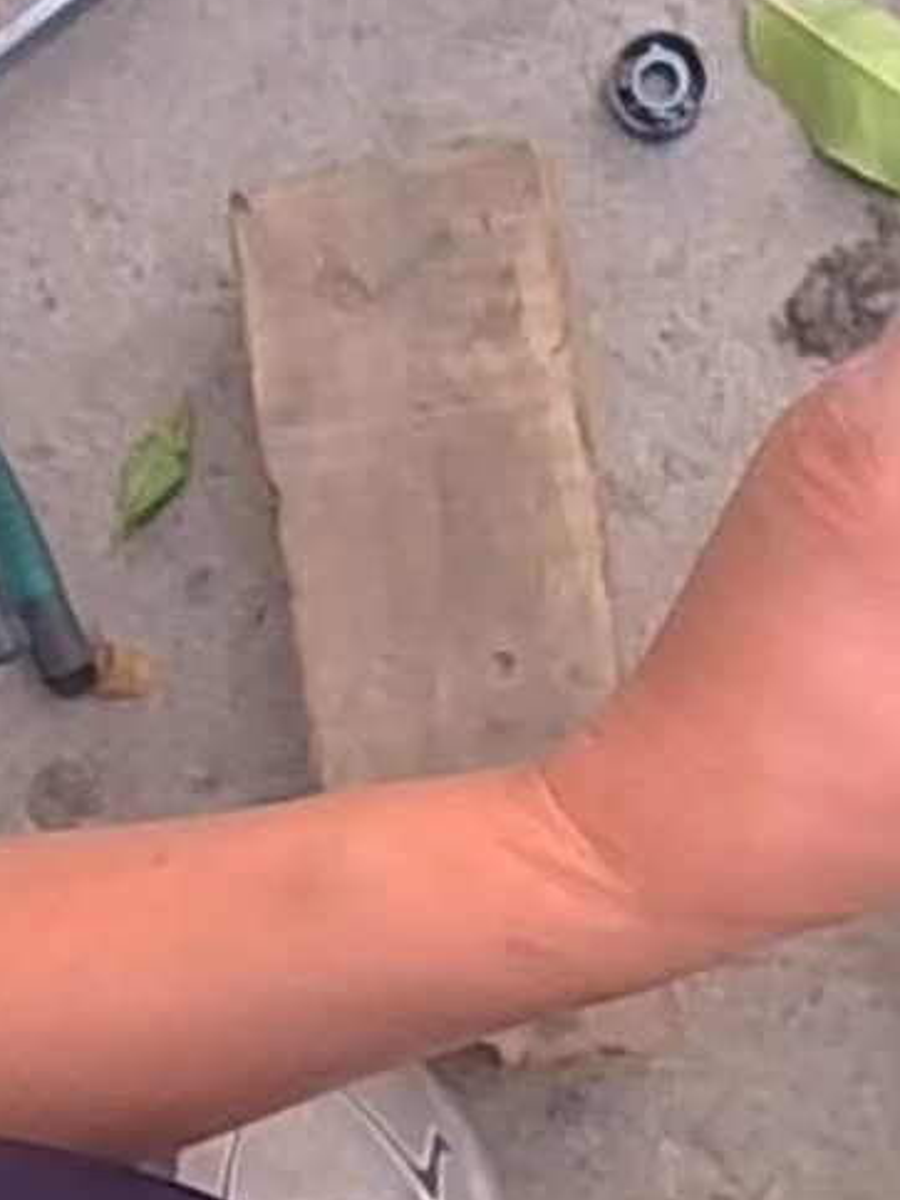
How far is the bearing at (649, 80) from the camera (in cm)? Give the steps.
Endpoints: (657, 29), (658, 145)
Physical size ≈ 3.6 cm
Size in the image = √((658 - 657)² + (145 - 29)²) = 116 px
Focal length ≈ 1960 px
Distance from the camera = focal length · physical size / size in the image = 1960 · 3.6 / 116 = 60.8 cm
